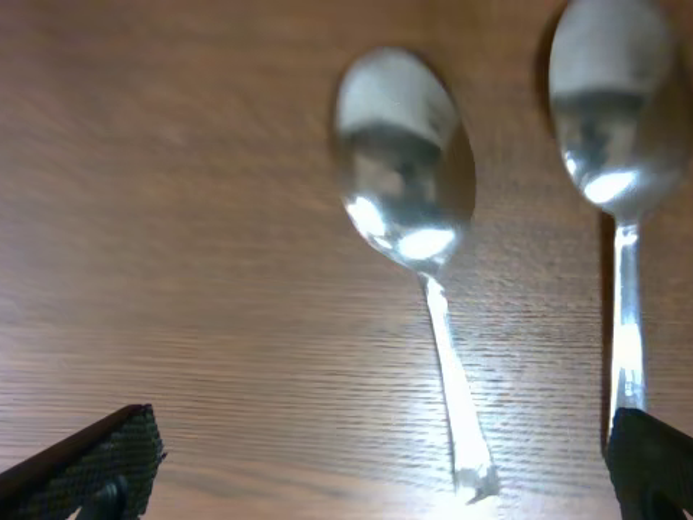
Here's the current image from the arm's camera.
Question: Distance of the surface at (624,117) from the lens? Use centimetres. Leave out the unit.
Answer: 13.4

Question: Is the distance from the camera to the surface at (503,111) smaller than the distance from the camera to the surface at (68,483)? (Y/N)
Answer: N

Question: hey which is further back, the surface at (171,68) or the surface at (100,343)
Answer: surface at (100,343)

Question: Please compute the straight-line distance between the surface at (511,460) and the surface at (68,483). Use centimetres. Leave out the unit.
Answer: 18.1

Question: Find the real distance, not the image one, between the surface at (171,68) and the surface at (364,406). Use centimetres. Leave out the unit.
Answer: 14.0

Question: Looking at this photo, what's the depth of the surface at (511,460)? Use centimetres. Leave out the unit.
Answer: 20.1

Question: Please tell me the depth of the surface at (364,406) as seen from the camera. Use centimetres. Leave out the unit.
Answer: 19.1

